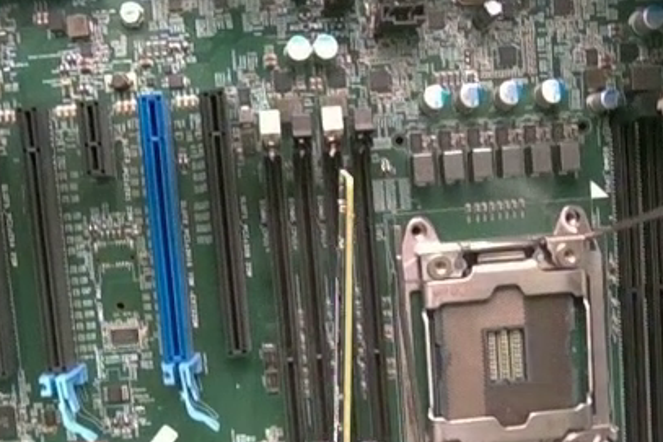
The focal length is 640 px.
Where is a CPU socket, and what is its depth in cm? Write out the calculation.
Position in the image: (504, 328)
Edge pixels: (400, 360), (606, 343)
Apparent size = √((606 - 400)² + (360 - 343)²) = 207 px
Actual size ≈ 7.7 cm
Depth = focal length × actual size / apparent size = 640 × 7.7 / 207 = 23.8 cm
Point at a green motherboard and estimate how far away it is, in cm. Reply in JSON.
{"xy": [51, 59], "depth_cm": 22.0}
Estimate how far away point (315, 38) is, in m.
0.22
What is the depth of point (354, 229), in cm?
22.6
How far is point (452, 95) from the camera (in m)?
0.23
